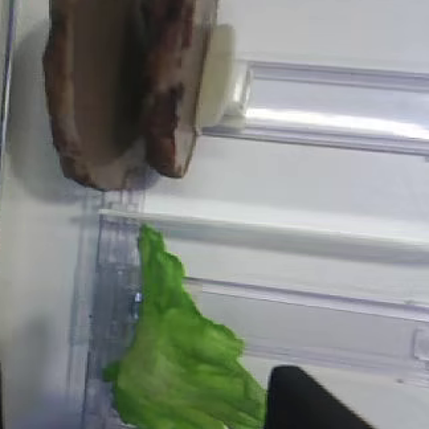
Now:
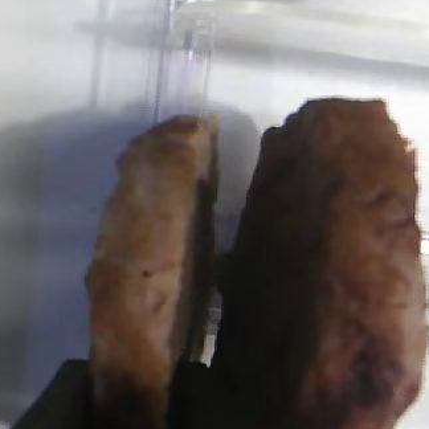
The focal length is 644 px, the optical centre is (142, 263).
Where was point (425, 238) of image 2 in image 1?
[309, 76]
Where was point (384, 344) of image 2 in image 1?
out of view
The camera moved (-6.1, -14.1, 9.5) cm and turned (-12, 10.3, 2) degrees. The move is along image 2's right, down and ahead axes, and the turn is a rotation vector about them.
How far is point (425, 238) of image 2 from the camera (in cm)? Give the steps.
In image 1: (309, 76)
Lens distortion: small
With the camera's turn undone = (309, 76) rotated by (12, -10.3, -2) degrees = (189, -78)
Shift in y = -78 - 238 = -316 px
Pixels from centre = -78 - 263 = -341 px
Depth = (focal length * move down - pixels from centre * move ahead) / shift = (644 * (-14.1) - (-341) * 9.5) / (-316) = (-9080.4 - (-3239.5)) / (-316) = -5840.9 / (-316) = 18.5 cm
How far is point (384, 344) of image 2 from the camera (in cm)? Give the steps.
In image 1: out of view, so can't triangulate
Depth by eye ≈ 9.2 cm
